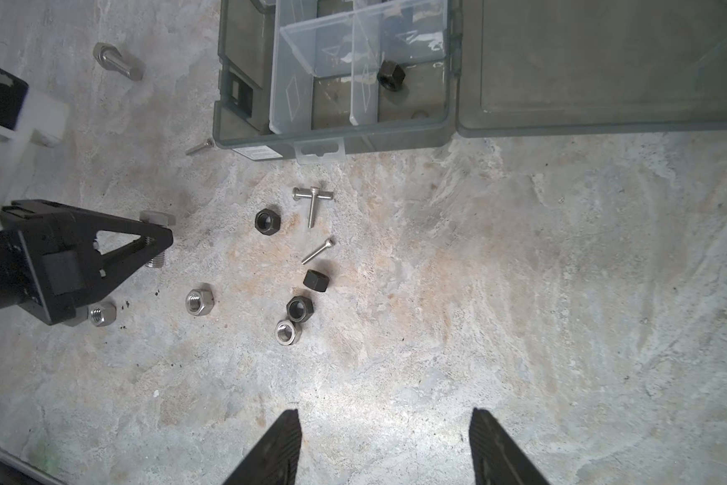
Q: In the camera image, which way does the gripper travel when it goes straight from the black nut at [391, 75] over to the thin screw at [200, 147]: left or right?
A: left
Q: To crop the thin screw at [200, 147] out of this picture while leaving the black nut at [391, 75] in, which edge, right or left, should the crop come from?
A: left
